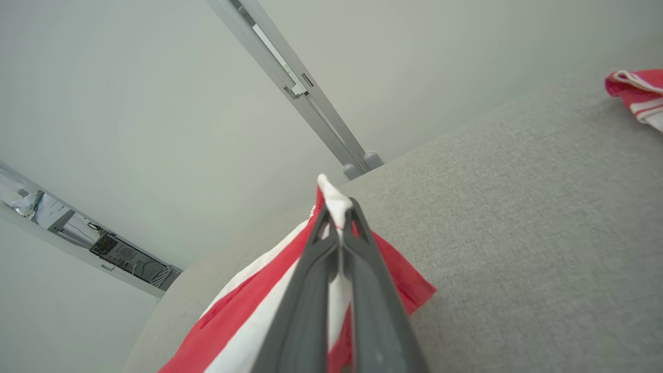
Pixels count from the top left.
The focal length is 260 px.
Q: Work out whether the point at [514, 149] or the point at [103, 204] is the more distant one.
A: point at [103, 204]
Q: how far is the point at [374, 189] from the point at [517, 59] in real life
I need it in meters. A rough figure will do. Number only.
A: 0.45
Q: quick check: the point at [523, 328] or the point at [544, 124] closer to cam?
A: point at [523, 328]
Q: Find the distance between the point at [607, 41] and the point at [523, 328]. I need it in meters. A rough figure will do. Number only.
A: 0.66
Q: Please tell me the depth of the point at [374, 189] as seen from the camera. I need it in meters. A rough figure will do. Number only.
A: 0.36
